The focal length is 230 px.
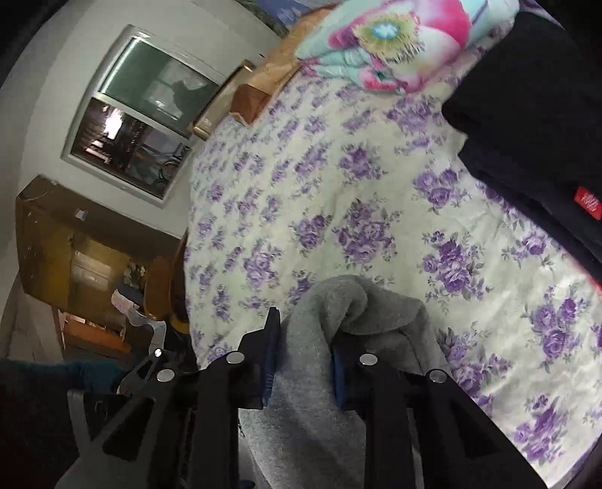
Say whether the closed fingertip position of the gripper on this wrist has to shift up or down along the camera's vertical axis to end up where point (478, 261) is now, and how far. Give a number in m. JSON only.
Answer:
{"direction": "up", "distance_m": 0.032}

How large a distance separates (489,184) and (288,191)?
0.273 meters

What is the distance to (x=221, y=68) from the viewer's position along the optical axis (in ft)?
3.750

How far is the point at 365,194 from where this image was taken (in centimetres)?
24.4

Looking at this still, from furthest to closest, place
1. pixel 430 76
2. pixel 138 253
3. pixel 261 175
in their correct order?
pixel 138 253 → pixel 261 175 → pixel 430 76

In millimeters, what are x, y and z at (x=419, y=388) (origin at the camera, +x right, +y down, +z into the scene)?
(40, 46, 63)

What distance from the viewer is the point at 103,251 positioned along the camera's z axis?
1.238m

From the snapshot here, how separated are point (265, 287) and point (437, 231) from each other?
0.220 m

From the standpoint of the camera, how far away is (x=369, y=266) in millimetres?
220

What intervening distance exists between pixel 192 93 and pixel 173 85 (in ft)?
0.577

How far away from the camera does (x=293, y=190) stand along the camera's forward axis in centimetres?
33.5

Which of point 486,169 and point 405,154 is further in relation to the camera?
point 405,154

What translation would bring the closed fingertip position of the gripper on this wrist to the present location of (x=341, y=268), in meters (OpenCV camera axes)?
(0.040, -0.023, 0.114)

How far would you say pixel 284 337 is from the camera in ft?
0.327

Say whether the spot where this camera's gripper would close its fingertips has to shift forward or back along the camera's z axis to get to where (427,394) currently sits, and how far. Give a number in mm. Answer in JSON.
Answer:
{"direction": "back", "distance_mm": 72}

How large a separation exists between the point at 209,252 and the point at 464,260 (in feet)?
1.496

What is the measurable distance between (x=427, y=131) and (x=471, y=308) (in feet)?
0.630

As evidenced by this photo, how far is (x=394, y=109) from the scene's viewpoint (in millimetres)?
237

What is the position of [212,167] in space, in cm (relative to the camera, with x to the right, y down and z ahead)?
(-29.9, -29.6, 69.5)

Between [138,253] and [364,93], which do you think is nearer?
[364,93]

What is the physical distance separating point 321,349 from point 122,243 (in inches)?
77.09

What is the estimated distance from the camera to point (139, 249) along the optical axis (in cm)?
153.7

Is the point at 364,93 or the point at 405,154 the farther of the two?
the point at 364,93

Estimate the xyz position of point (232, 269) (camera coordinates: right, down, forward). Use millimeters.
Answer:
(-116, 23, 376)

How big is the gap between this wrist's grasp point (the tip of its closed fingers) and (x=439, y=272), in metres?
0.122

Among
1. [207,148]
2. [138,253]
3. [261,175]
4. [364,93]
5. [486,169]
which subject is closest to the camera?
[486,169]

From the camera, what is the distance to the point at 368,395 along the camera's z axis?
63 millimetres
